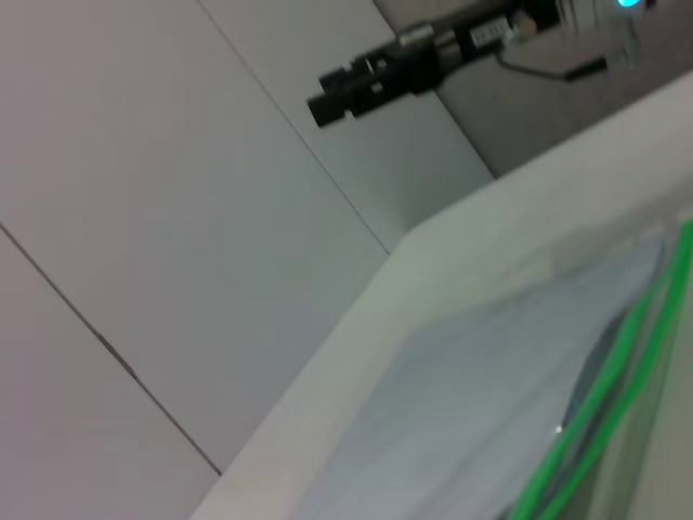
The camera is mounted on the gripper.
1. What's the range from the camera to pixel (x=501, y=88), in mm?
Around 1108 mm
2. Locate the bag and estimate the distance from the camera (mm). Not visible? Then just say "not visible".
(x=487, y=413), 371 mm
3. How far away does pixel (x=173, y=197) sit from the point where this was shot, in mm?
Around 678 mm
